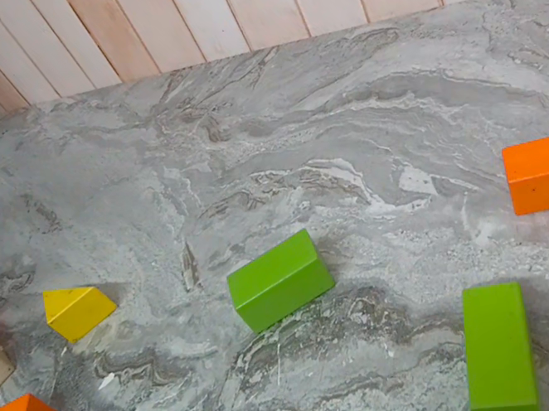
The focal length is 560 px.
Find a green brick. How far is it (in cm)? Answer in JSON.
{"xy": [501, 377], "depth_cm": 25.2}
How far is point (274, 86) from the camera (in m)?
0.58
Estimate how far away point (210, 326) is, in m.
0.39
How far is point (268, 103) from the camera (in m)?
0.56
